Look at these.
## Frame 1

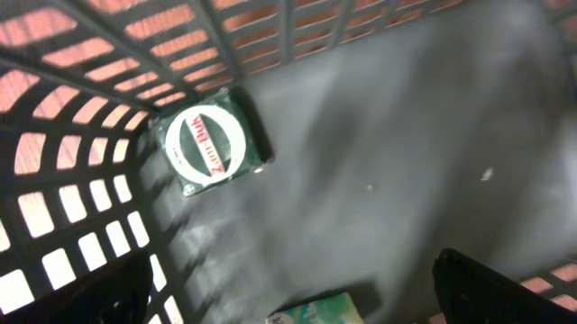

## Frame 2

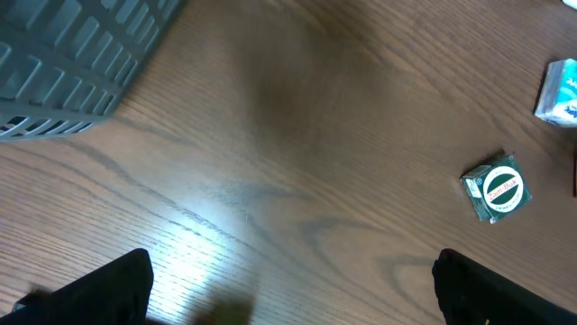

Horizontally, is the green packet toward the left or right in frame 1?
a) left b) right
a
